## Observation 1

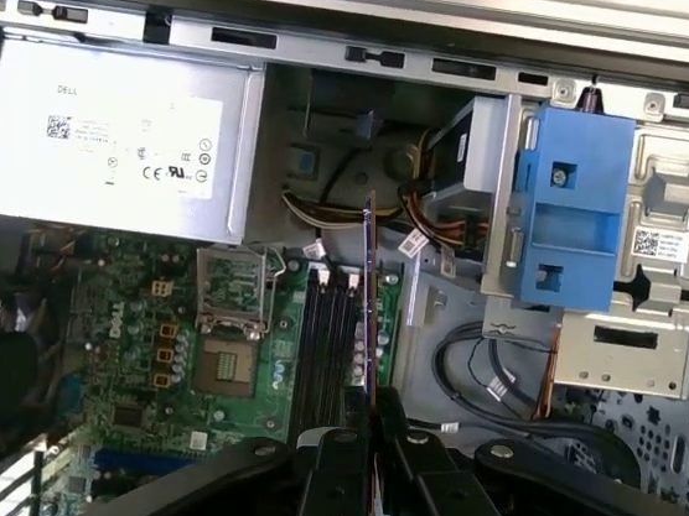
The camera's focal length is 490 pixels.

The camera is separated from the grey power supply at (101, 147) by 209 millimeters.
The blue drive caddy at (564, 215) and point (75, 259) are 301 millimeters apart.
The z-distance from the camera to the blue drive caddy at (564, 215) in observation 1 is 210 millimeters.
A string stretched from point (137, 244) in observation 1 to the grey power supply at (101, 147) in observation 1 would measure 155 millimeters.
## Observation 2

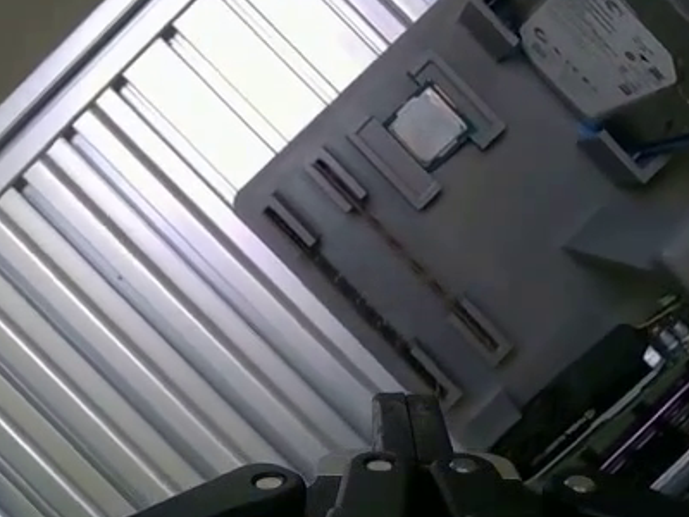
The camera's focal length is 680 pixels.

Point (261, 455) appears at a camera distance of 390 millimeters.
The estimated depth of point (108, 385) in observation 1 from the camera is 357 millimeters.
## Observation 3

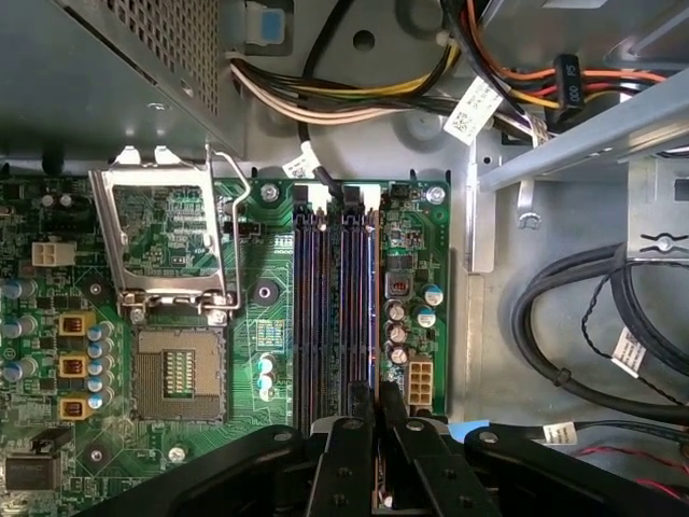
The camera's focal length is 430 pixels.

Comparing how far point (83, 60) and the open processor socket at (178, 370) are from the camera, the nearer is point (83, 60).
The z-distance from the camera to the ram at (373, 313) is 174 millimeters.
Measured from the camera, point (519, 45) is 156 millimeters away.
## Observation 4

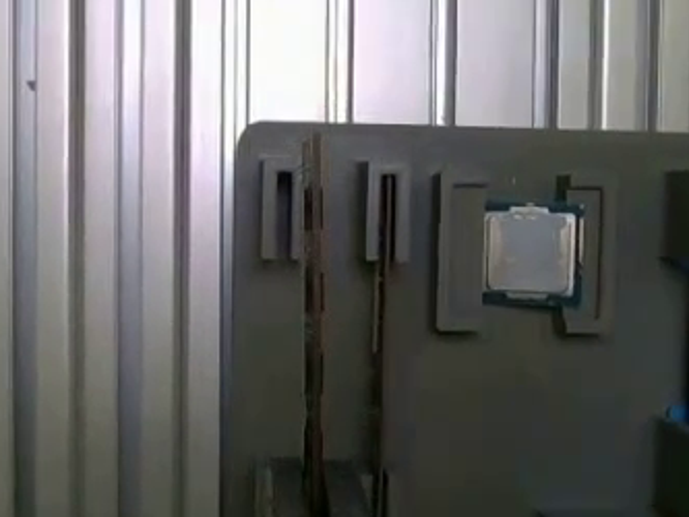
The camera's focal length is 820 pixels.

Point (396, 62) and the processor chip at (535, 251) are 86 millimeters apart.
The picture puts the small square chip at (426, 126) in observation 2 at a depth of 357 millimeters.
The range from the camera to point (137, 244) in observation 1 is 353 millimeters.
